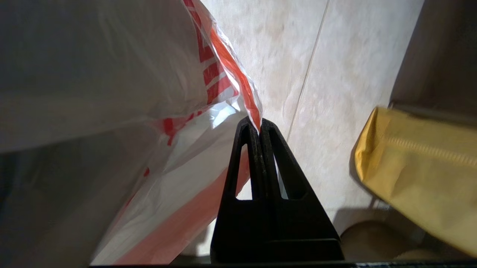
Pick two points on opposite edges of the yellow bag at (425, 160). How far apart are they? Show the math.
Actual size ≈ 17.2 cm
Opposite edges: (411, 220), (435, 121)
Size in pixels = sqrt((435 - 411)^2 + (220 - 121)^2) = 102 px
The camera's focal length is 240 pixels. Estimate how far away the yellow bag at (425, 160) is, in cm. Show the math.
Distance from the camera = focal length * actual size / size in pixels = 240 * 17.2 / 102 = 40.5 cm
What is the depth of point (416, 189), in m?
0.390
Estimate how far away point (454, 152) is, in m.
0.346
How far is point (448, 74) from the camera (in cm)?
54.2
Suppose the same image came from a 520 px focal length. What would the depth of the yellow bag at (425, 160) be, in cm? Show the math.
Distance from the camera = focal length * actual size / size in pixels = 520 * 17.2 / 102 = 87.7 cm
